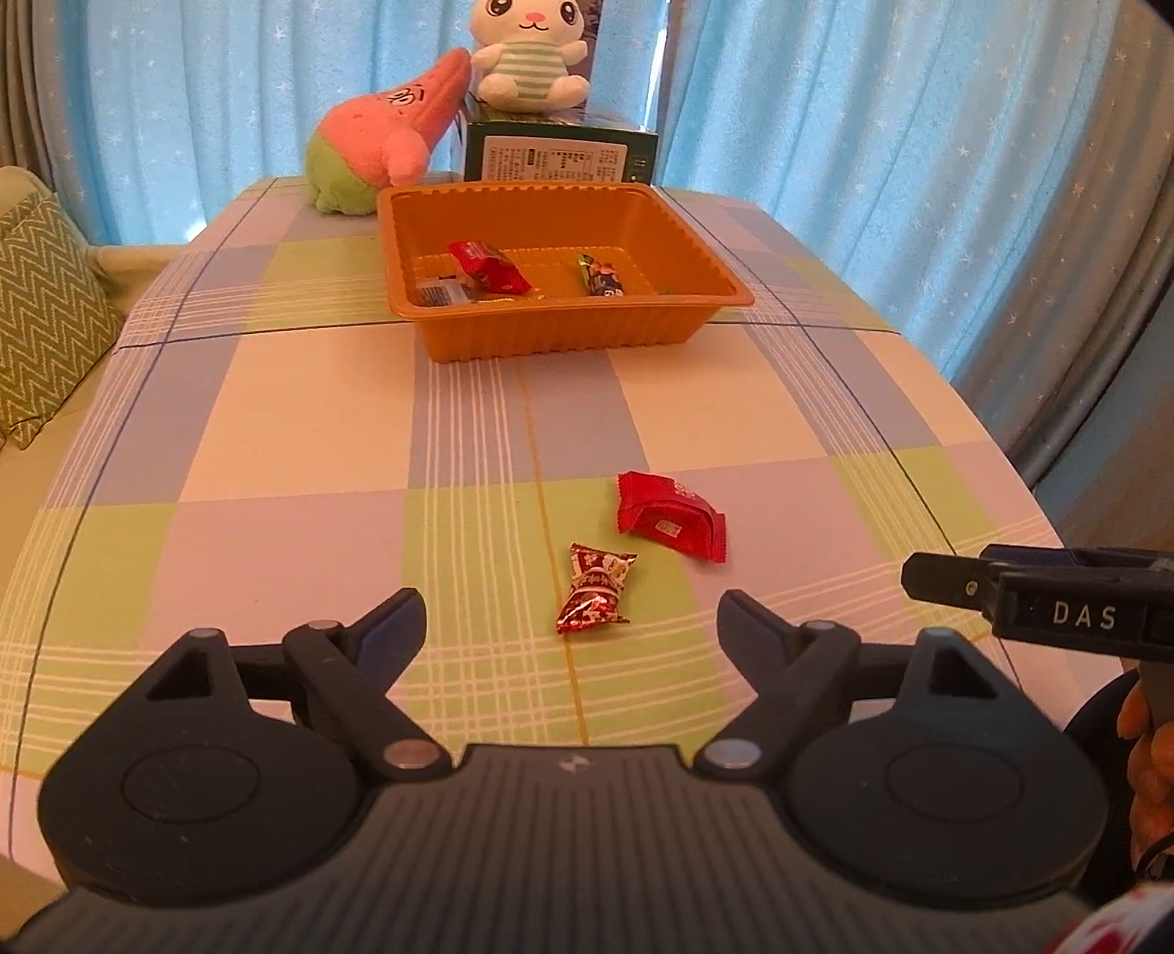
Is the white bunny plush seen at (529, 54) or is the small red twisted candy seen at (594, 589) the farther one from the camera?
The white bunny plush.
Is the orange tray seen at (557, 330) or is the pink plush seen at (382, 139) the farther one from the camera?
The pink plush.
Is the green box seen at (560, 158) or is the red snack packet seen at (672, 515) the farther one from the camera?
The green box.
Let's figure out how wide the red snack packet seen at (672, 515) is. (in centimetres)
3.4 cm.
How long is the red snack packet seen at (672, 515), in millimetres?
64 mm.
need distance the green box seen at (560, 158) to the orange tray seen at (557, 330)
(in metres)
0.250 m.
